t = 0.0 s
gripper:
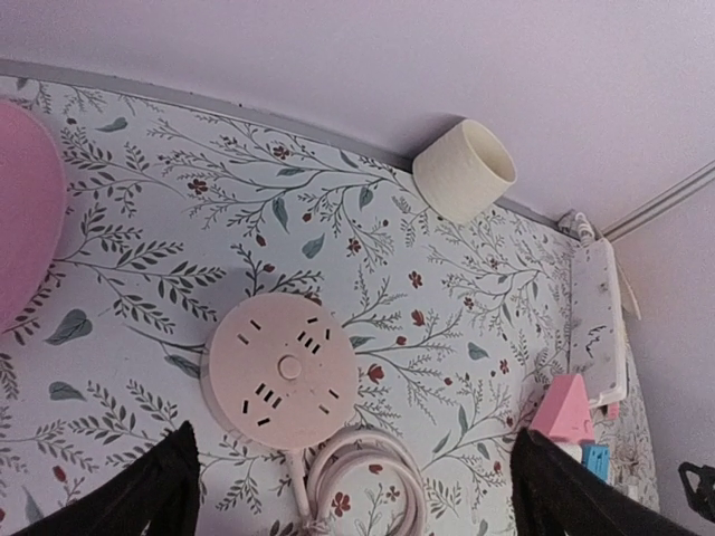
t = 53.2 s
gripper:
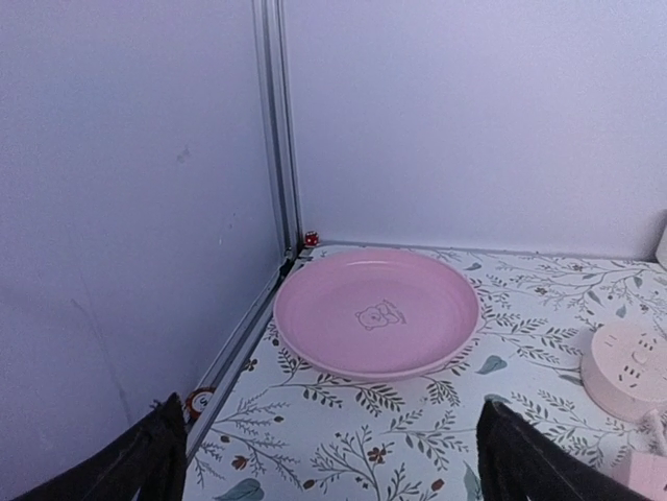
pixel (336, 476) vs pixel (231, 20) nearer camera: pixel (336, 476)
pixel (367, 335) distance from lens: 32.4 cm
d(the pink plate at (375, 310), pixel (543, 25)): 40.9 cm
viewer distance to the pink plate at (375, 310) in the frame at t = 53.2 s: 35.3 cm
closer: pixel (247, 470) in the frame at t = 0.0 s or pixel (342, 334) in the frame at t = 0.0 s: pixel (247, 470) in the frame at t = 0.0 s
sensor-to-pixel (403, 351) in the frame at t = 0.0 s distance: 31.6 cm
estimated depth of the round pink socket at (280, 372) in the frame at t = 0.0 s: 21.9 cm
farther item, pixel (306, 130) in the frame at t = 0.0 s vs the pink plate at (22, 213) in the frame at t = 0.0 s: pixel (306, 130) in the frame at t = 0.0 s
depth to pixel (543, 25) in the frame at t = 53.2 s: 33.3 cm
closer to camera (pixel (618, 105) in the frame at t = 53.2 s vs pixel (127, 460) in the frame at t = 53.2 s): pixel (127, 460) in the frame at t = 53.2 s
